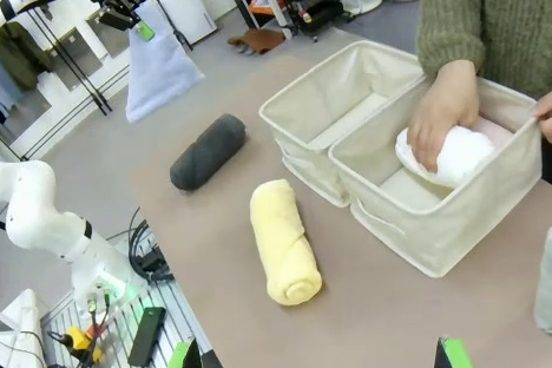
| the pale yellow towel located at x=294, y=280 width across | 8 centimetres |
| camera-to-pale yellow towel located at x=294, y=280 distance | 63 centimetres |
